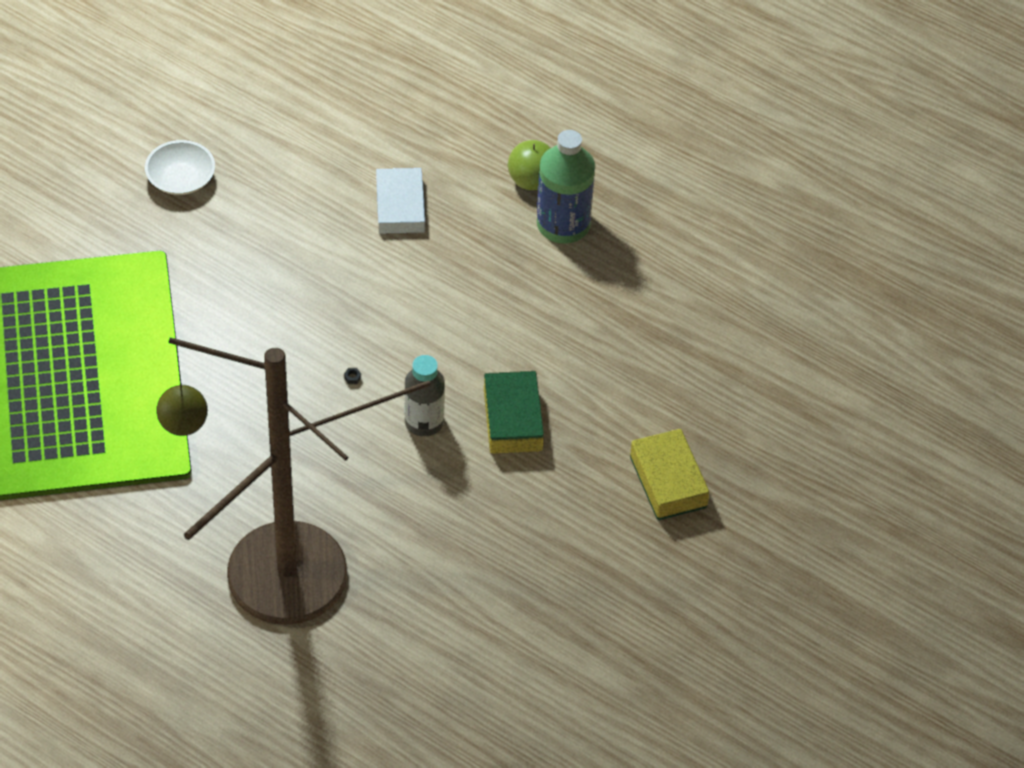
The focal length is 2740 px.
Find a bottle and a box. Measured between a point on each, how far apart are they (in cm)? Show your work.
Bottle: at (565, 190), depth ≈ 344.4 cm
Box: at (400, 200), depth ≈ 353.2 cm
Gap in the image plane ≈ 21.1 cm
Depth gap = 353.2 - 344.4 = 8.8 cm
Distance = √(gap in the image plane² + depth gap²) = √(21.1² + 8.8²) = 22.9 cm
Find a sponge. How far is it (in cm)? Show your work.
Pixel: (513, 412)
Edges: (486, 414), (540, 409)
Size in the image = √((540 - 486)² + (414 - 409)²) = 54 px
Real size ≈ 6.6 cm
Distance from the camera = focal length · real size / size in the image = 2740 · 6.6 / 54 = 334.9 cm
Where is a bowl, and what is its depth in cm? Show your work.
Pixel: (180, 167)
Edges: (145, 167), (214, 167)
Size in the image = 214 - 145 = 69 px
Real size ≈ 8.9 cm
Distance from the camera = focal length · real size / size in the image = 2740 · 8.9 / 69 = 353.4 cm
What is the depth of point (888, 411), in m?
3.38
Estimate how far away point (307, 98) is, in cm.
366.3
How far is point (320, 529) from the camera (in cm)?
323.1
